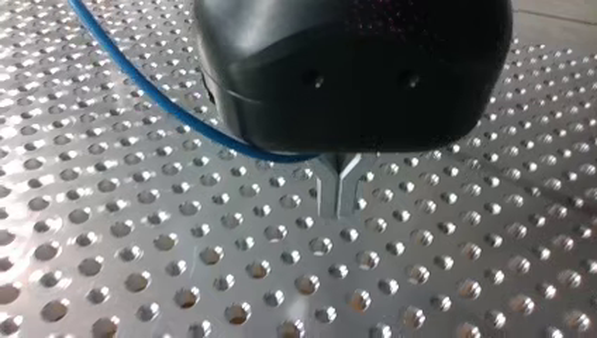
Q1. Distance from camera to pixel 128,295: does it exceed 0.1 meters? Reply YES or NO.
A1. YES

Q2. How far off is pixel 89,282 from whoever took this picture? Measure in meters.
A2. The depth of pixel 89,282 is 0.157 meters.

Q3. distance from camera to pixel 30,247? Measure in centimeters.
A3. Pixel 30,247 has a depth from the camera of 16.7 centimeters.

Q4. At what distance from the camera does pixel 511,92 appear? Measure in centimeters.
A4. Pixel 511,92 has a depth from the camera of 27.5 centimeters.

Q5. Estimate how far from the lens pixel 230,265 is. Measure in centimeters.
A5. Relative to the camera, pixel 230,265 sits at a depth of 16.6 centimeters.

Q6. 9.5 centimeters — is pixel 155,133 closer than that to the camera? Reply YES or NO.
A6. NO

